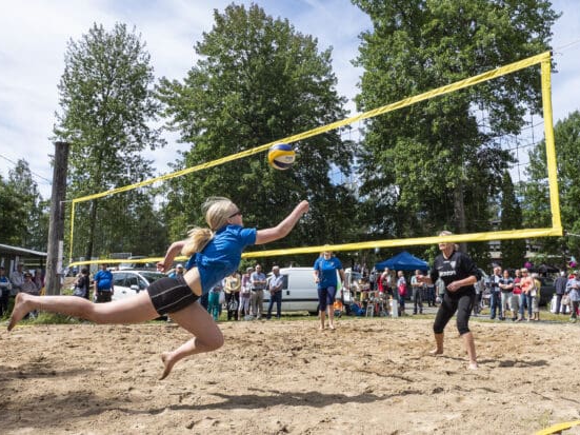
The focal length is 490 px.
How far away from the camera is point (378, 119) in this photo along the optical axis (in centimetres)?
1813

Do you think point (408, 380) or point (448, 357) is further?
point (448, 357)

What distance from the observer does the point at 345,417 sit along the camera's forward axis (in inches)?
133

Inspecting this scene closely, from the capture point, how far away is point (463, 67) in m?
19.7

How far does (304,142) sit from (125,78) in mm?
15377

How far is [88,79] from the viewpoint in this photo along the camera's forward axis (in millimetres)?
24196

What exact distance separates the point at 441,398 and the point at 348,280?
11891mm

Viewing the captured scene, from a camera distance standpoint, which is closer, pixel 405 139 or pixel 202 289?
pixel 202 289

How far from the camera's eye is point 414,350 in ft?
21.0

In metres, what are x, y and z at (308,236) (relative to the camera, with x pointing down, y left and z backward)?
(0.44, -0.44, -11.49)

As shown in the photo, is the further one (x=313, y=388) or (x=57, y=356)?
(x=57, y=356)

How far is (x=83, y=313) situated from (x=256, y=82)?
842 inches

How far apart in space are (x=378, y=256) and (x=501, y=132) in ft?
48.3

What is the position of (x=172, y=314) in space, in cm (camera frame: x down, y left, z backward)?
(72, 88, -364)

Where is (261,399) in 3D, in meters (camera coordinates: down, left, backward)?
(1.42, 0.22, -3.84)

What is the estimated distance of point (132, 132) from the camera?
24.9 metres

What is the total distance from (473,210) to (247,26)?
20.2m

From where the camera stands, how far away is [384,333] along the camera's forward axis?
8.51 meters

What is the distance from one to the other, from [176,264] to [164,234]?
31.5 ft

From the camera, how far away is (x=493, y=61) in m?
20.0

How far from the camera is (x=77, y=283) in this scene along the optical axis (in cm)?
1243

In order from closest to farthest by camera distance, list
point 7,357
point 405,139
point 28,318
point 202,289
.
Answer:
1. point 202,289
2. point 7,357
3. point 28,318
4. point 405,139

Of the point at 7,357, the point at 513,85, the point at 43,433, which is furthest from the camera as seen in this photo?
the point at 513,85
